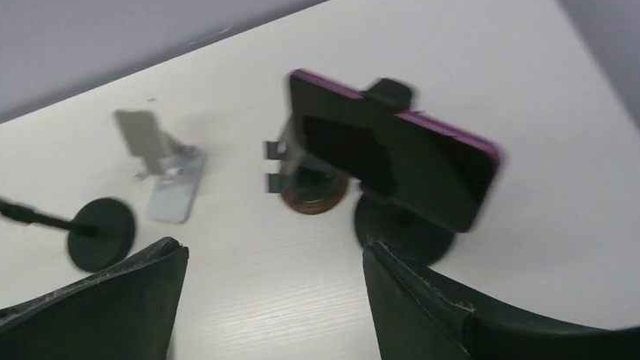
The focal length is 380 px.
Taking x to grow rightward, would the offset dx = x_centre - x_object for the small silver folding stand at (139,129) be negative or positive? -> Positive
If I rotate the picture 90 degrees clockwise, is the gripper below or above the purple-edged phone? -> Above
